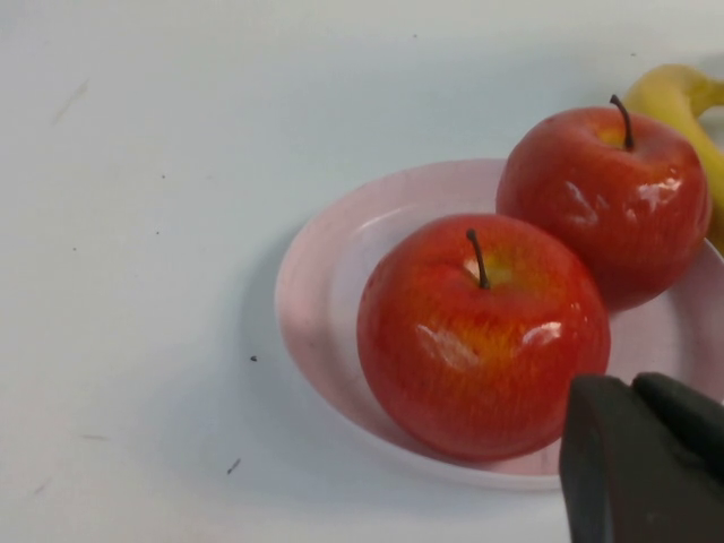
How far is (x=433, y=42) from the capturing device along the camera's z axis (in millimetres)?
498

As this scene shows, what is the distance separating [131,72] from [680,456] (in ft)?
1.582

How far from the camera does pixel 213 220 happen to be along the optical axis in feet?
1.154

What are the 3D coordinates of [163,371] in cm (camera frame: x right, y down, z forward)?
(-7.8, 3.7, 27.7)

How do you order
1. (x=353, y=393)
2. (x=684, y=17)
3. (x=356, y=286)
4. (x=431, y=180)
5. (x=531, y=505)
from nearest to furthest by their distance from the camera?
(x=531, y=505) < (x=353, y=393) < (x=356, y=286) < (x=431, y=180) < (x=684, y=17)

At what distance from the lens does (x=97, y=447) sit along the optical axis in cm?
25.2

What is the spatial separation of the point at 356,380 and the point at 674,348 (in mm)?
123

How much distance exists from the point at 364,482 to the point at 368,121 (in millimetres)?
248

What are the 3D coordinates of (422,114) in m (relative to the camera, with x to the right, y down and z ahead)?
(0.040, -0.102, 0.421)

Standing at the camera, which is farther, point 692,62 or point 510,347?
point 692,62

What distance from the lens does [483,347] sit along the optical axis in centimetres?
18.6

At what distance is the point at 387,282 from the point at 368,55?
0.325 metres

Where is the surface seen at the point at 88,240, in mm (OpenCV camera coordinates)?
(-135, -20, 345)

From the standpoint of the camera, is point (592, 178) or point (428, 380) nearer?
point (428, 380)

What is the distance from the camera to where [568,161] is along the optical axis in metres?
0.242

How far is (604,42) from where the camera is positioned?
1.576ft

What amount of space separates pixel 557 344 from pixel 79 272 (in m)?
0.234

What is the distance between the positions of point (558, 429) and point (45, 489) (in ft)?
0.572

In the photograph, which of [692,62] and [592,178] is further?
[692,62]

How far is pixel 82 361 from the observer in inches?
11.19

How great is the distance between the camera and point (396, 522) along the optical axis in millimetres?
222

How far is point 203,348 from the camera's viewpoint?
28.5 cm

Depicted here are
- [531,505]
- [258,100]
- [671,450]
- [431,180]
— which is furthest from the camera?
[258,100]
